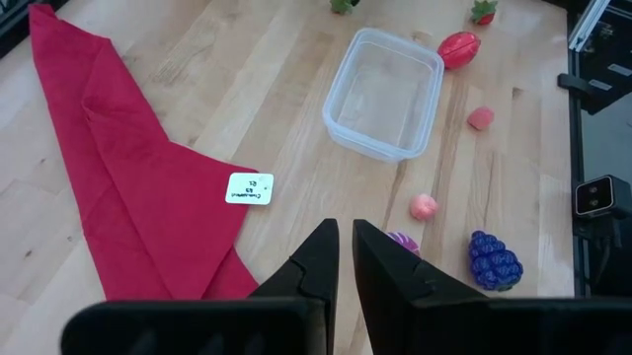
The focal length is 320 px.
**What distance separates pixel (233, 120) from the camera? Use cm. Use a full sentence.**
From where the picture was taken, pixel (233, 120) is about 38.4 cm away.

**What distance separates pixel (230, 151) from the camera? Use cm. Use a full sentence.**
From where the picture was taken, pixel (230, 151) is about 36.7 cm away.

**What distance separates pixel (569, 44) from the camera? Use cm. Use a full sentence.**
From where the picture was taken, pixel (569, 44) is about 55.3 cm away.

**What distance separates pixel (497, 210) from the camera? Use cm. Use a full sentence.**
From where the picture was taken, pixel (497, 210) is about 38.9 cm away.

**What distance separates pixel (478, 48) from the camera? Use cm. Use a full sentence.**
From where the picture was taken, pixel (478, 48) is about 50.3 cm away.

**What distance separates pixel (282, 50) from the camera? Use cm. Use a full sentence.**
From where the picture was taken, pixel (282, 50) is about 44.0 cm away.

